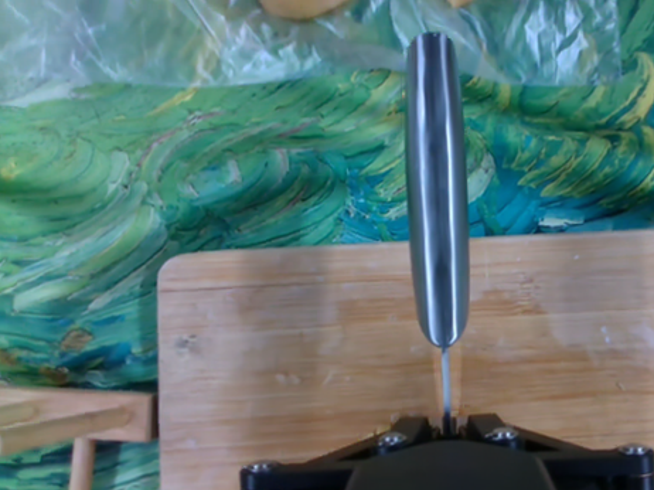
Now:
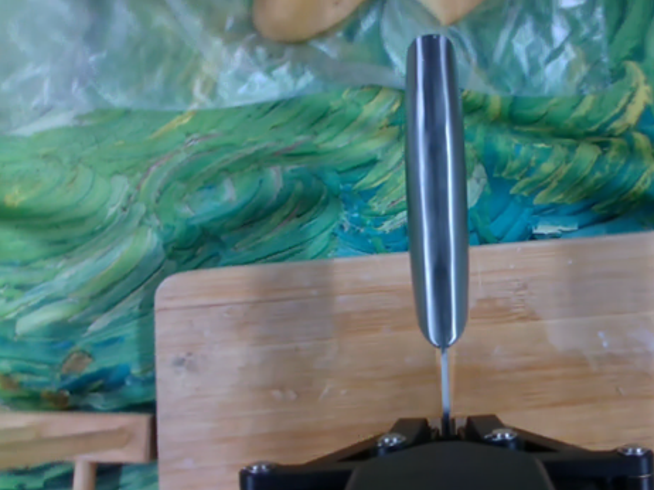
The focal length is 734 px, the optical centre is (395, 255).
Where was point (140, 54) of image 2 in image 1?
[142, 25]
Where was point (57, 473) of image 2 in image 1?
[55, 449]
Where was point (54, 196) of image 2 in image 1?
[53, 169]
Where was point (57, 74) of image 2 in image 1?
[53, 45]
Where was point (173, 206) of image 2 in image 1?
[176, 185]
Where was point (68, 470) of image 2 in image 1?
[67, 446]
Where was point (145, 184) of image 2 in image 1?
[146, 162]
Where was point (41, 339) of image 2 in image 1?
[40, 315]
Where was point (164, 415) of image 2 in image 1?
[166, 396]
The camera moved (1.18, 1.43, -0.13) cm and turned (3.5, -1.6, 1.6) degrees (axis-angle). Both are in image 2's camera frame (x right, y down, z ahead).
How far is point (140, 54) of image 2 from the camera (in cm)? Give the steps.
Match in image 1: (142, 25)
Lens distortion: too large to triangulate
Estimated depth ≈ 36.2 cm
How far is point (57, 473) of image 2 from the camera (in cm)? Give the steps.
Match in image 1: (55, 449)
Lens distortion: too large to triangulate
Estimated depth ≈ 33.5 cm
